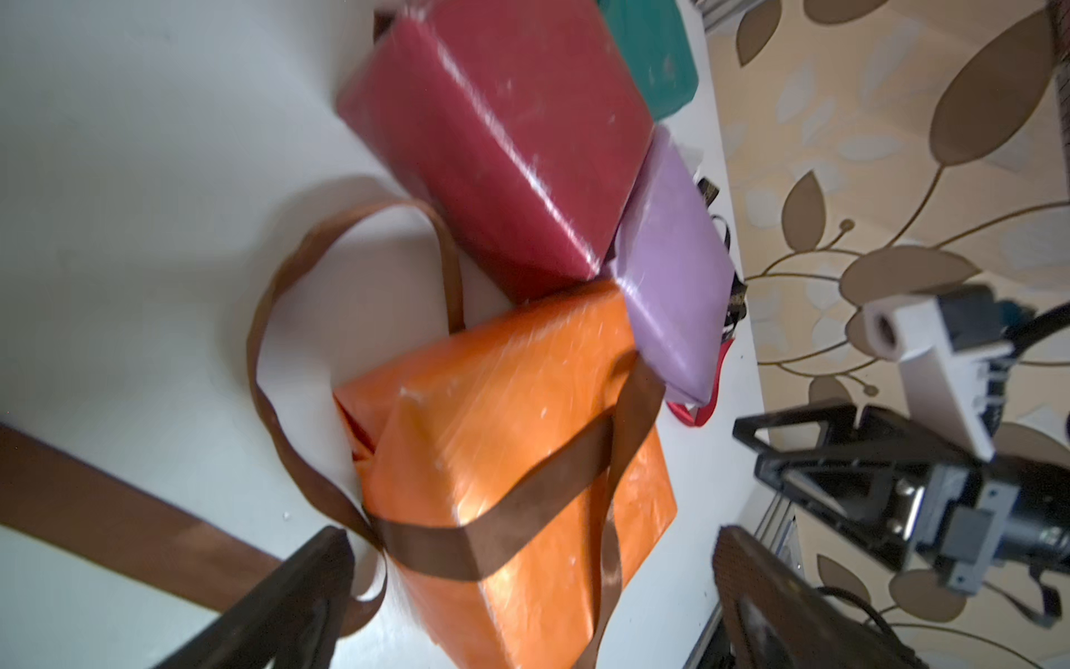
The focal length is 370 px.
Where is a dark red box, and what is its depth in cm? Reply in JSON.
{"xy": [492, 98], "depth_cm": 15.4}
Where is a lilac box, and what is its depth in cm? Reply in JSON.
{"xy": [670, 268], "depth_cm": 24.3}
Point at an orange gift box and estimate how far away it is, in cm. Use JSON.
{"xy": [462, 414], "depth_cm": 12.9}
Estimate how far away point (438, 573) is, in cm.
13.5
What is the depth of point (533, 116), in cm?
17.0
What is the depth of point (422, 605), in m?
0.155
